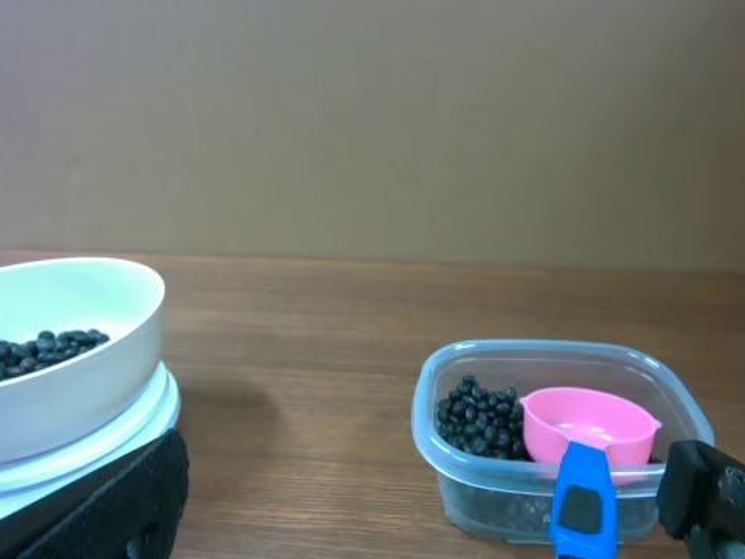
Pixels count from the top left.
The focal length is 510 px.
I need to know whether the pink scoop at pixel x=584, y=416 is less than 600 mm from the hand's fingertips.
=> yes
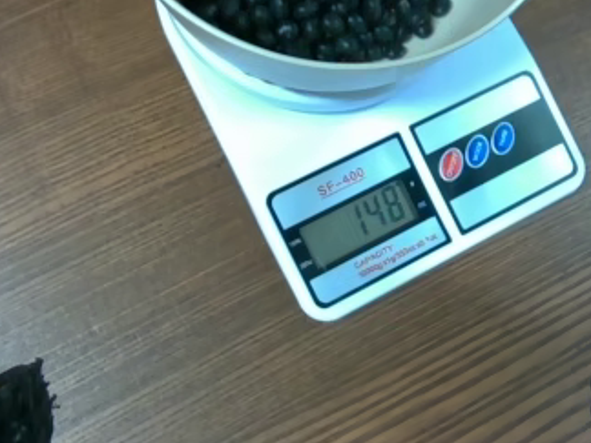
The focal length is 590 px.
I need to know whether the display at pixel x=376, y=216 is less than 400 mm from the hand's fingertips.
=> yes
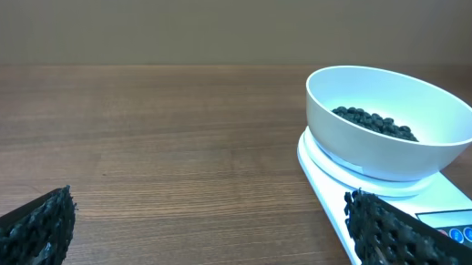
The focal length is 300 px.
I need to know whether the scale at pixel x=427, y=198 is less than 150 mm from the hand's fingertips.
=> no
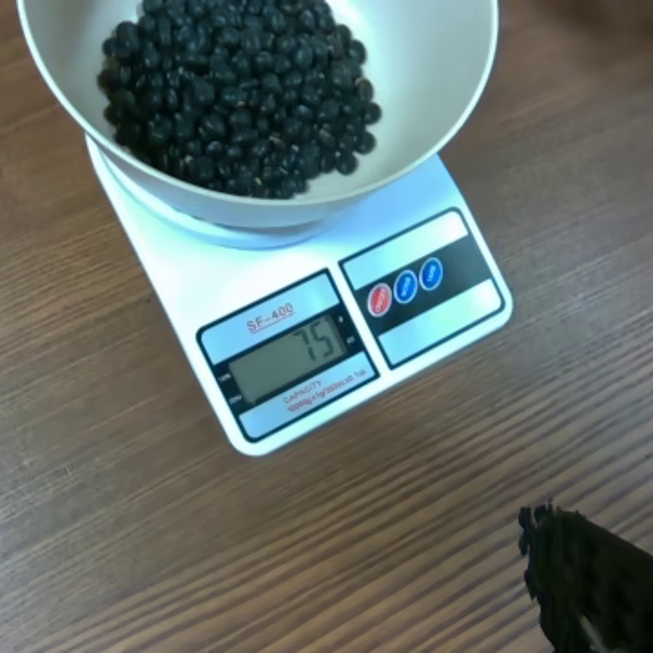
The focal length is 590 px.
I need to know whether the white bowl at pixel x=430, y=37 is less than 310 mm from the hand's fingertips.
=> yes
